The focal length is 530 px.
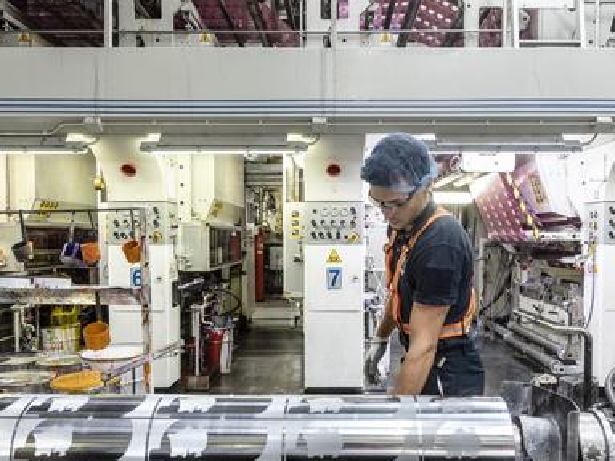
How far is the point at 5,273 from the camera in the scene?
622 centimetres

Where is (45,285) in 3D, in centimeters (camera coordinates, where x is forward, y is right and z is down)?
(363, -171, 35)

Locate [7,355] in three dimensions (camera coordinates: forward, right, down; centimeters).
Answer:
(393, -210, 88)

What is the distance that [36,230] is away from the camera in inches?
270

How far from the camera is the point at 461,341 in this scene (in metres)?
1.94

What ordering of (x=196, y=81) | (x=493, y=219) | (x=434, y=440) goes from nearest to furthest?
(x=434, y=440) → (x=196, y=81) → (x=493, y=219)

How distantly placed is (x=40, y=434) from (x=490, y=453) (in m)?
1.07

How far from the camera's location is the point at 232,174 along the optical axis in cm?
813

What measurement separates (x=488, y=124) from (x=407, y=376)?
2.62 metres

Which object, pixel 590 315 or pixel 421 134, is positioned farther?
pixel 590 315

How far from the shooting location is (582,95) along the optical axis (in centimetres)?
363

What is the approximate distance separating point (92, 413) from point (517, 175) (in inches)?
239

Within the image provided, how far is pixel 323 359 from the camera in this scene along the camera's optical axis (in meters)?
4.98

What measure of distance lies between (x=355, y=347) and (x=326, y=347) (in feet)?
0.88

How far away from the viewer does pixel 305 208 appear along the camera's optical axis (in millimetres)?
4956

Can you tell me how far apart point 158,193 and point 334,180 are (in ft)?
5.61

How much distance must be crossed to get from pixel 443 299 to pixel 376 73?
2394 millimetres

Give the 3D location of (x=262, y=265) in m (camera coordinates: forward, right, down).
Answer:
(10.31, -0.84, 0.67)

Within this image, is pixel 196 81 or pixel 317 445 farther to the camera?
pixel 196 81

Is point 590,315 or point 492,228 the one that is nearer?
point 590,315

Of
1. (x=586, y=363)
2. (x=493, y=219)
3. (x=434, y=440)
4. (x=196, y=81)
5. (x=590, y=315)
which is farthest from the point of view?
(x=493, y=219)

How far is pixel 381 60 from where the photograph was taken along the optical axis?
3.72 m

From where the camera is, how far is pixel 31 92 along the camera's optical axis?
388 cm
